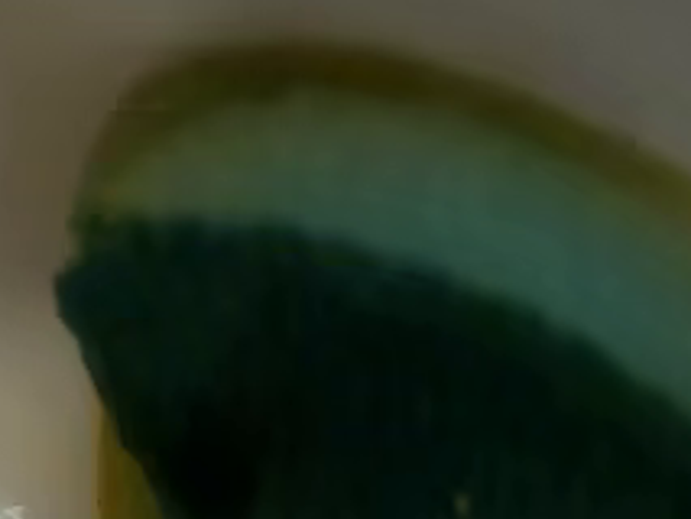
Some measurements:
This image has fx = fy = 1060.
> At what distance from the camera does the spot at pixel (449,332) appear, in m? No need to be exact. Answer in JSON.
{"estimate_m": 0.10}
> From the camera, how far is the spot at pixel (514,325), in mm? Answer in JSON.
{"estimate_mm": 104}
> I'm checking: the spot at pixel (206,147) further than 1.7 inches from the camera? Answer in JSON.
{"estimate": true}
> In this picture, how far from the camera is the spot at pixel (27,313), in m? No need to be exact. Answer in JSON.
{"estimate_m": 0.10}
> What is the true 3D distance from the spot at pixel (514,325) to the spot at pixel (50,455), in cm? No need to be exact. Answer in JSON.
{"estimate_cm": 5}
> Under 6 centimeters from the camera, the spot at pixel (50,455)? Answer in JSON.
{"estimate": false}
